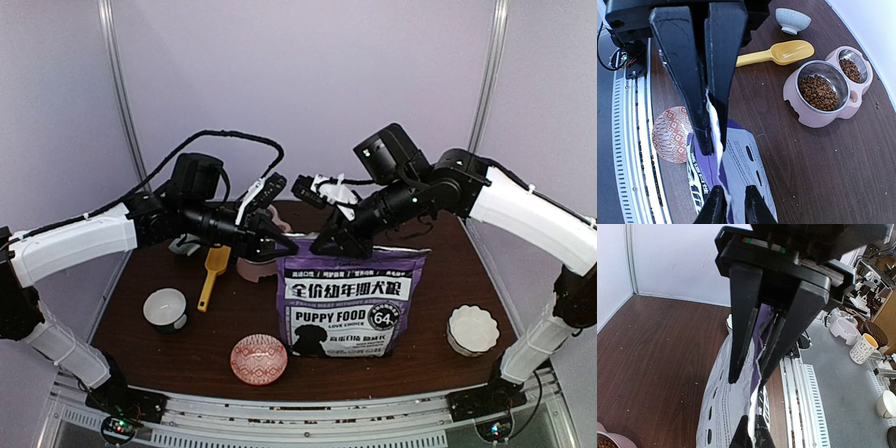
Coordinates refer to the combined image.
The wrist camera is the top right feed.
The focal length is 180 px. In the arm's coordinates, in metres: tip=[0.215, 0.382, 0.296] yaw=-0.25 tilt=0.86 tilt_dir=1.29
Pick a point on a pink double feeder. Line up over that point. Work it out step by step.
Pink double feeder: pixel (823, 115)
Going straight down, the gripper lands at: (734, 189)
Gap right in the picture ≈ 0.204 m
Gap up in the picture ≈ 0.124 m
Picture right, in the arm's axes = (cos(yaw), sin(yaw)) = (cos(-0.25), sin(-0.25)) = (0.969, -0.247)
Picture up, in the arm's axes = (-sin(yaw), cos(yaw)) = (0.247, 0.969)
Move = gap right × picture right + gap up × picture up = 0.204 × (0.969, -0.247) + 0.124 × (0.247, 0.969) = (0.228, 0.070) m
Target = tip + move = (0.215, 0.382) + (0.228, 0.070) = (0.443, 0.452) m
Length of the move = √(0.228² + 0.070²) = 0.239 m
Lined up before moving (within 0.02 m)? 0.239 ≥ 0.02, so no
